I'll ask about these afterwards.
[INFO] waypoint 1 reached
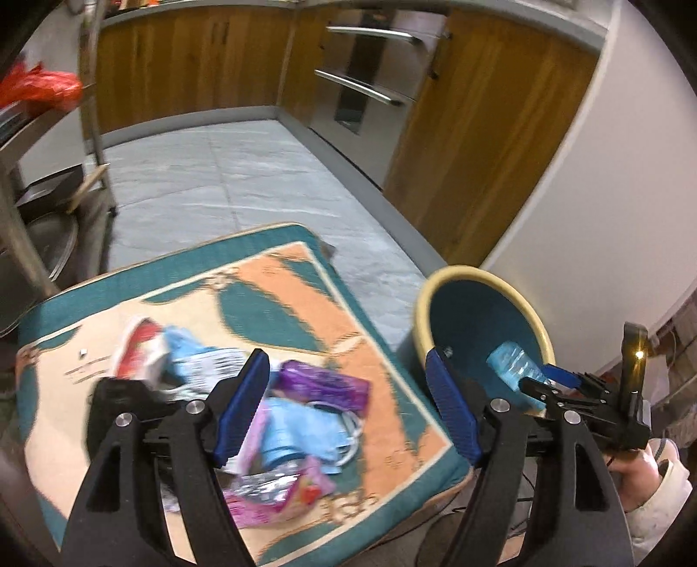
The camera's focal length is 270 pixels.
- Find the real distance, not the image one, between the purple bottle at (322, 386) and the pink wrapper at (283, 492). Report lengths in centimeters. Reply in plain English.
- About 10.4 cm apart.
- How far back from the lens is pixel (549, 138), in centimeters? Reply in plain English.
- About 33.7 cm from the camera.
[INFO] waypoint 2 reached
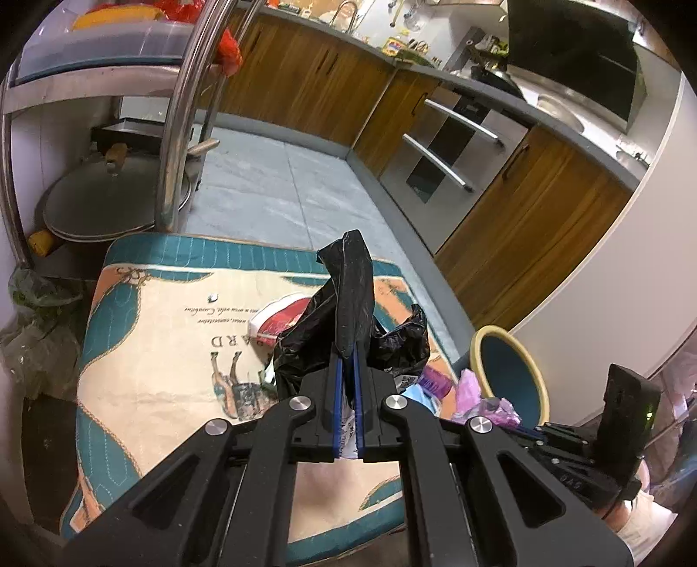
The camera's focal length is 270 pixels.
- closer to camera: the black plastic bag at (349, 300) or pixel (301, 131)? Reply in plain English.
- The black plastic bag at (349, 300), I think.
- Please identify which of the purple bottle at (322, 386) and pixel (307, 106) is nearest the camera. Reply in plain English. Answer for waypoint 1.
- Should be the purple bottle at (322, 386).
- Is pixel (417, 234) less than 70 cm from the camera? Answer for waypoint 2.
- No
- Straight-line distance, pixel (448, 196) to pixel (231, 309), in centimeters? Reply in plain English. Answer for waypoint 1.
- Straight line: 55.3 cm.
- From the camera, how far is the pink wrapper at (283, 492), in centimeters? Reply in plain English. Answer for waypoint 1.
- 15.1 cm, roughly.
